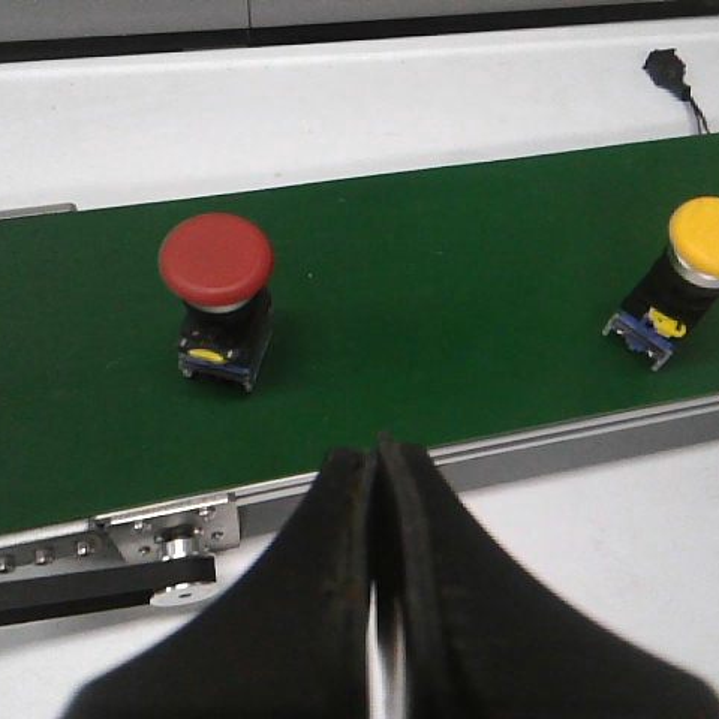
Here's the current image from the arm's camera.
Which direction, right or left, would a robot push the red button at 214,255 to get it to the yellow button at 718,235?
Right.

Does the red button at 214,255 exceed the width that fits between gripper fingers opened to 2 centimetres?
Yep.

